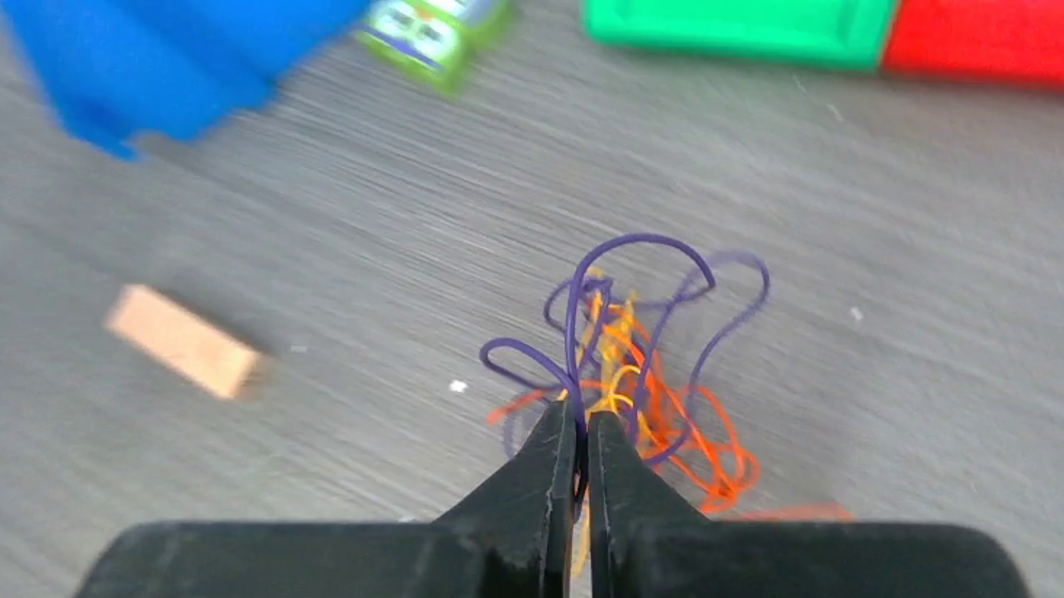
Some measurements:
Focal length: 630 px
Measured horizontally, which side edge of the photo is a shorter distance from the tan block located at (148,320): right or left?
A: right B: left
B: left
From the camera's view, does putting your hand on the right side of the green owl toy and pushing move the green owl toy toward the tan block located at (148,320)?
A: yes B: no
A: yes
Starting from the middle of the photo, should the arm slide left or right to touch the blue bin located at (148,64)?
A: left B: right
A: left
